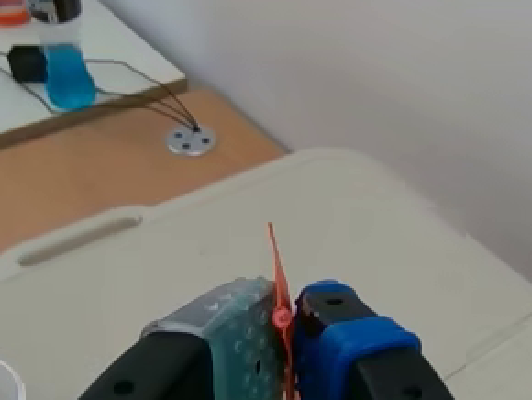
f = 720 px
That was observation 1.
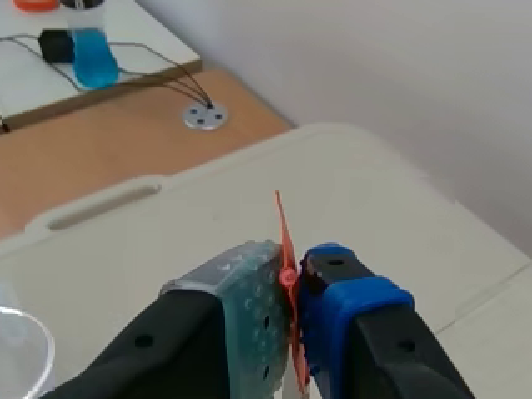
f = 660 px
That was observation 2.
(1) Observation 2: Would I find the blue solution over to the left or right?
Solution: left
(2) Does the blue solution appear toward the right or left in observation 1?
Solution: left
